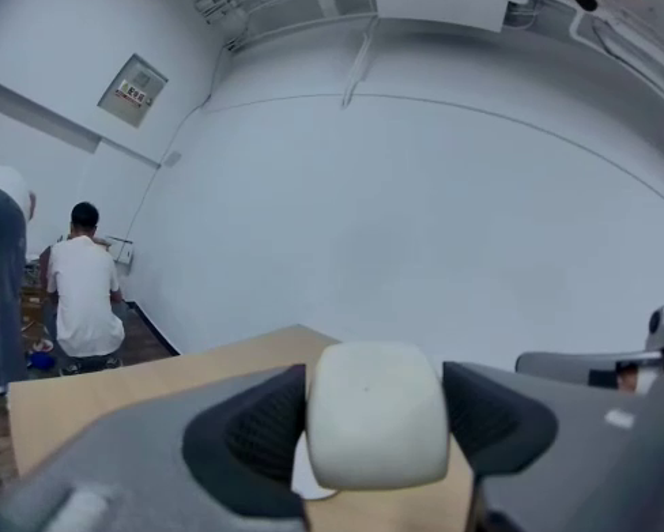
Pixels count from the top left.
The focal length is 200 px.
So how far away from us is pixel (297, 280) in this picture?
98.1 centimetres
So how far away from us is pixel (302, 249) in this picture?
99.0 centimetres
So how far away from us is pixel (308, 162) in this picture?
104.4 centimetres
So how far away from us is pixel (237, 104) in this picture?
138.8 centimetres
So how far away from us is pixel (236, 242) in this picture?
115.1 centimetres
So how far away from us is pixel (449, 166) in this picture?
78.1 centimetres
